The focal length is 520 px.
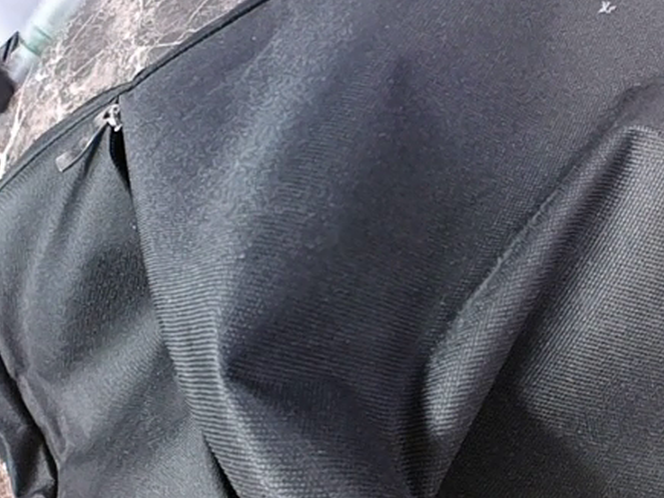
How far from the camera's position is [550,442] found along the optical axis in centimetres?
9.6

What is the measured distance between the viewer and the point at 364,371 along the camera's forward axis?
0.098 metres

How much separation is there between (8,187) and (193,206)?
0.438ft

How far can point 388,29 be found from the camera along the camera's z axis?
0.132 m

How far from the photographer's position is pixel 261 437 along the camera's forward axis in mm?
77

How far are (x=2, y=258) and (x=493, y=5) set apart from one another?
8.10 inches

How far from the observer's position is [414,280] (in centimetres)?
10.9

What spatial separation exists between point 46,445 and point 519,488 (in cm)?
19.4

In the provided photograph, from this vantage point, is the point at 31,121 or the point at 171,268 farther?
the point at 31,121

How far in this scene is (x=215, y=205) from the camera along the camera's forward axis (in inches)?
4.31

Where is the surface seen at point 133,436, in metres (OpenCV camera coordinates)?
(-0.069, 0.065, 0.165)

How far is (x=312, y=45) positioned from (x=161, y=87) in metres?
0.057

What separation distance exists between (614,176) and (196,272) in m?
0.091

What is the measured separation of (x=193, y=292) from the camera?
99 millimetres

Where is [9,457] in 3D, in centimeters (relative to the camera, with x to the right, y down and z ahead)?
(-13.9, 8.9, 18.4)

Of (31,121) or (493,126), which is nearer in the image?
(493,126)

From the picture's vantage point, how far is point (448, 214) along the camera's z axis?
0.114 meters

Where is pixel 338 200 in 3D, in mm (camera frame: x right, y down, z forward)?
(1, -10, 108)

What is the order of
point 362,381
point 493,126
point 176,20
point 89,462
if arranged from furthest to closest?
1. point 176,20
2. point 89,462
3. point 493,126
4. point 362,381

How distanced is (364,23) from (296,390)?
9.8 centimetres

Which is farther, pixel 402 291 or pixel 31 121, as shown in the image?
pixel 31 121

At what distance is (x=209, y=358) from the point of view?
3.51 inches

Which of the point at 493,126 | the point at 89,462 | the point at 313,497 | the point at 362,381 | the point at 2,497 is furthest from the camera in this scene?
the point at 2,497
